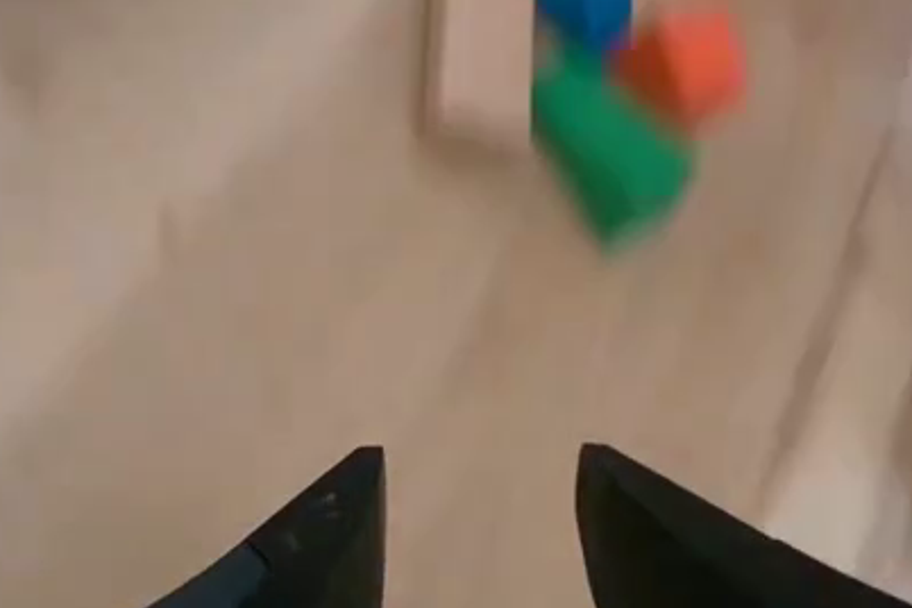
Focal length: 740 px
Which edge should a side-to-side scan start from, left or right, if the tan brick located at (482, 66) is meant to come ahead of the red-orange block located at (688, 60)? left
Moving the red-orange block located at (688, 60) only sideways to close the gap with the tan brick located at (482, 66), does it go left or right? left
